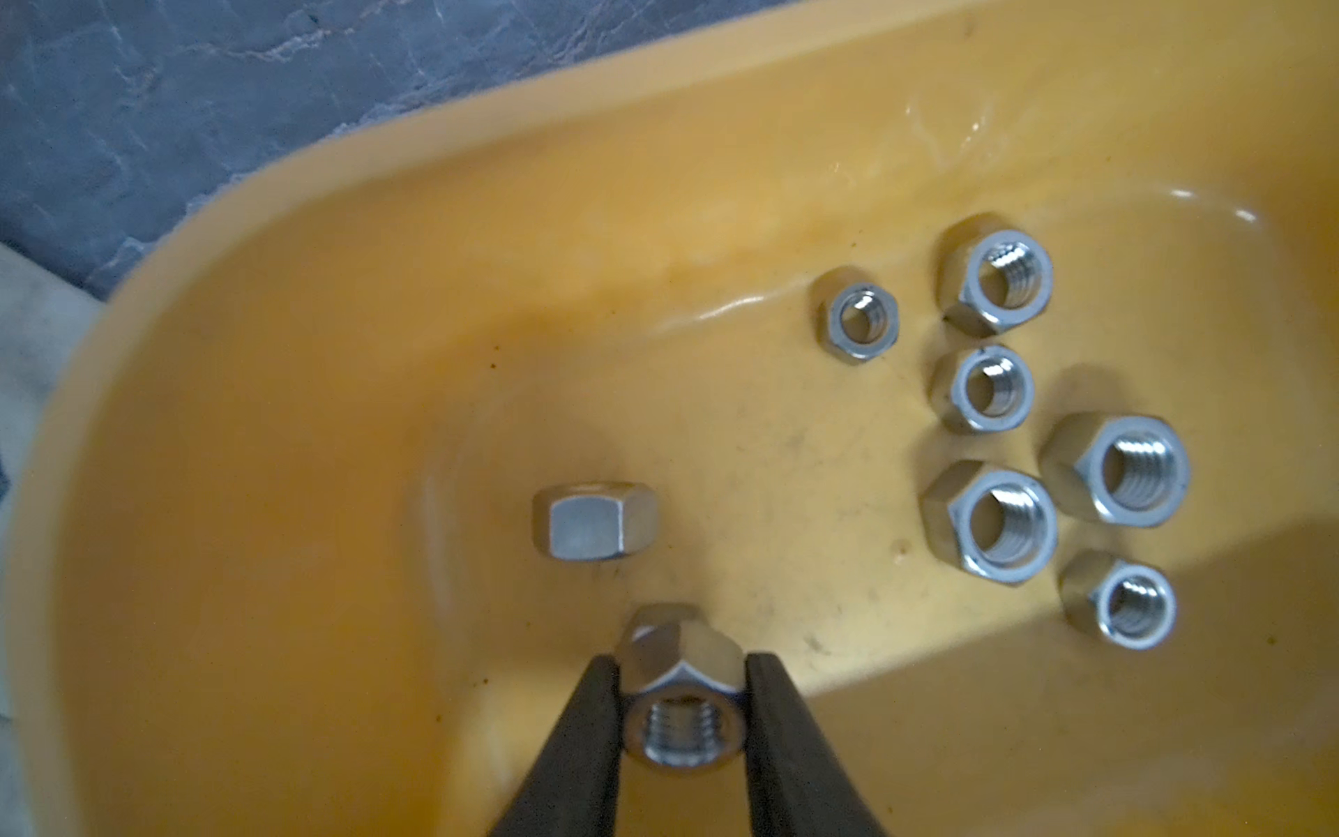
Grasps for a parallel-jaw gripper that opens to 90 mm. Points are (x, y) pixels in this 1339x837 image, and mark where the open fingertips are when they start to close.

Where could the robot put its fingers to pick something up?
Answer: [[597, 429], [601, 591]]

